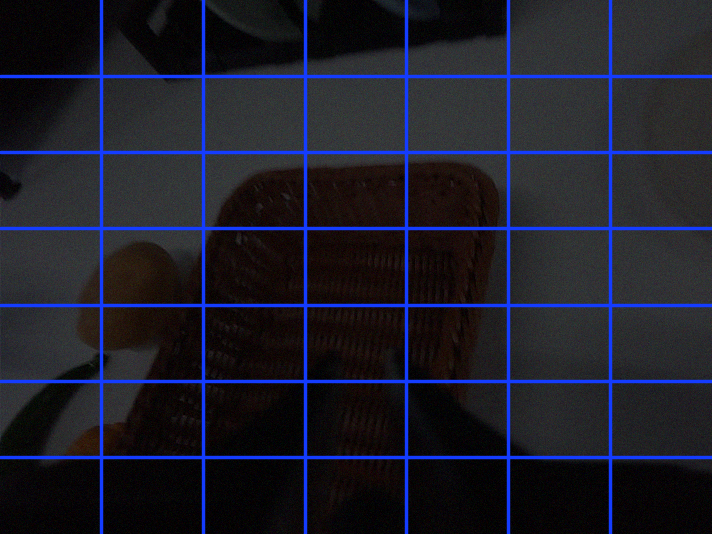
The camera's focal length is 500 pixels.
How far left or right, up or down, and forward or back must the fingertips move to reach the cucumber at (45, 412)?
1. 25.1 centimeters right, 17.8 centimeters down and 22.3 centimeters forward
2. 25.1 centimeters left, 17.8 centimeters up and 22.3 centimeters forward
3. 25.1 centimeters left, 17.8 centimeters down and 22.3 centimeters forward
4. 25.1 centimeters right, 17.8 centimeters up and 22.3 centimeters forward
3
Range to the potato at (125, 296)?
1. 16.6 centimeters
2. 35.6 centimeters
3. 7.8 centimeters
2
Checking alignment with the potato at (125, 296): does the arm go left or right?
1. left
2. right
1
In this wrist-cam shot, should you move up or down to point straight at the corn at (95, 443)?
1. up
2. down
2
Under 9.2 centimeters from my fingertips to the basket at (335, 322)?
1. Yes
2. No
2
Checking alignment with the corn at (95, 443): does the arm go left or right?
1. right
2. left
2
